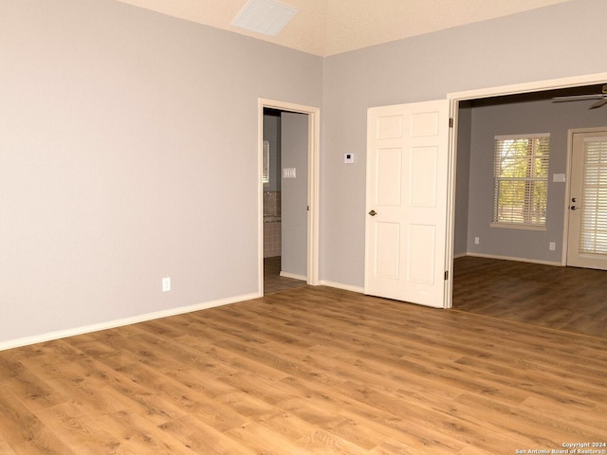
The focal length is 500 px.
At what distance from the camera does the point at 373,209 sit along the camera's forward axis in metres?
5.50

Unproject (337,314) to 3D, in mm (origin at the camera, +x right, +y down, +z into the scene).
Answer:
(326, 841, 4824)

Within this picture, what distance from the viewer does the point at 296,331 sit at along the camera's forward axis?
425 centimetres

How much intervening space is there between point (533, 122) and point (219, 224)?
18.7 ft

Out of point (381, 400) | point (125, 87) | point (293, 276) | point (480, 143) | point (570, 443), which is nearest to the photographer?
point (570, 443)

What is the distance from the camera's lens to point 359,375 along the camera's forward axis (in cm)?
327

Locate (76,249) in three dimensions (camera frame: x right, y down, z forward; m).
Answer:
(-1.85, 0.18, 4.05)

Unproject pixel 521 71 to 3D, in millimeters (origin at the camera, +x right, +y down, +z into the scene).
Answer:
(1930, -1384, 4414)

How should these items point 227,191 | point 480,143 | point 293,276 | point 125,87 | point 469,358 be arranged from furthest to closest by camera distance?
1. point 480,143
2. point 293,276
3. point 227,191
4. point 125,87
5. point 469,358

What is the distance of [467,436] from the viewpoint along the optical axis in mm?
2473

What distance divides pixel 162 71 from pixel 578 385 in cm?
407

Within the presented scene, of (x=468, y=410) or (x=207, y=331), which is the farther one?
(x=207, y=331)

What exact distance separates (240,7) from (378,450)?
4.02 metres

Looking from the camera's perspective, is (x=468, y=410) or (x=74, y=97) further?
(x=74, y=97)

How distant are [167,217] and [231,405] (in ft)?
7.52

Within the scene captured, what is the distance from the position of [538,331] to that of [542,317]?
54cm

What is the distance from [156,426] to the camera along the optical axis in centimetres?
256

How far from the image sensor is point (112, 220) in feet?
14.0

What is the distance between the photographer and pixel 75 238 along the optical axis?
13.3ft

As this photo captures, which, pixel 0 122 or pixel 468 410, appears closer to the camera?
pixel 468 410

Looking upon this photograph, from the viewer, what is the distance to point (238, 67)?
506 centimetres

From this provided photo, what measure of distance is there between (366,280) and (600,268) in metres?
4.17

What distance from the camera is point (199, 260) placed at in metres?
4.91
